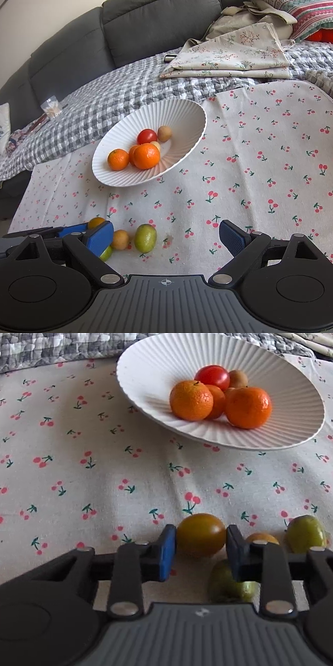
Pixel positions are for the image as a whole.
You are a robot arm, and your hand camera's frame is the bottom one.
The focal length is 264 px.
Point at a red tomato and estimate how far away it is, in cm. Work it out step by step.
Position in the image: (212, 377)
Edge pixels: (198, 370), (229, 380)
Span in pixels = sqrt((229 - 198)^2 + (380 - 370)^2) = 33 px
Physical span: about 3.5 cm
Depth = focal length * physical span / span in pixels = 264 * 3.5 / 33 = 28.0 cm
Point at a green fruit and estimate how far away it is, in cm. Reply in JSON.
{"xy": [305, 533], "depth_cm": 17.0}
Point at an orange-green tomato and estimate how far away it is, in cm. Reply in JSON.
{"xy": [201, 538], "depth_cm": 14.1}
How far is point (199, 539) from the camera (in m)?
0.141
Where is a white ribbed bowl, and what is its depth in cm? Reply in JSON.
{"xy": [148, 372], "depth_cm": 25.4}
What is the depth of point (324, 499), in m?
0.219
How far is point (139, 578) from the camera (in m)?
0.077
